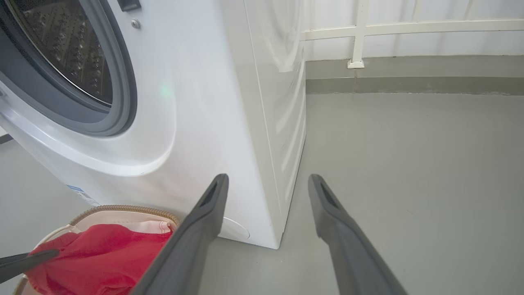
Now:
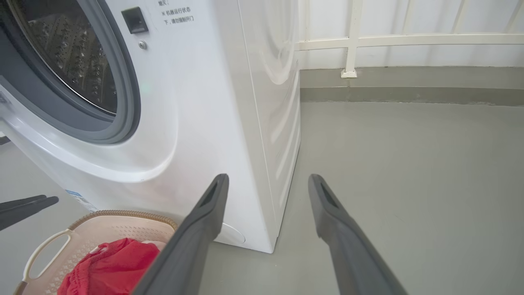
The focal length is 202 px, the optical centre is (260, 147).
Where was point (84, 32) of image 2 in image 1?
[82, 23]
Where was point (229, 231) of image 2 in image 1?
[233, 226]
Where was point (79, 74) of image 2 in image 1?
[78, 66]
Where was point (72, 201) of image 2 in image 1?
[74, 196]
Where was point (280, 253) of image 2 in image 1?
[285, 250]
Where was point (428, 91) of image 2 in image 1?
[438, 81]
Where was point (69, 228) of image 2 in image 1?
[70, 224]
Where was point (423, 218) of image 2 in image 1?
[435, 213]
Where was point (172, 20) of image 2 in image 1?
out of view
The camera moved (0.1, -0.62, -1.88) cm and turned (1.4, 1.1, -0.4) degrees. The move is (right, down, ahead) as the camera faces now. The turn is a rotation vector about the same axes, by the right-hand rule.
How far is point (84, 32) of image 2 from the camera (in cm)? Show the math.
Same point in image 1: (82, 23)
Lens distortion: too large to triangulate
Depth ≈ 49.4 cm
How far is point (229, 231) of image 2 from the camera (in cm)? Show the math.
Same point in image 1: (233, 226)
Lens distortion: small
Without the rotation = (233, 226) rotated by (-1.4, -1.1, 0.4) degrees = (228, 232)
Disparity in x = 228 - 229 = -1 px, too small to triangulate
Depth ≈ 39.1 cm
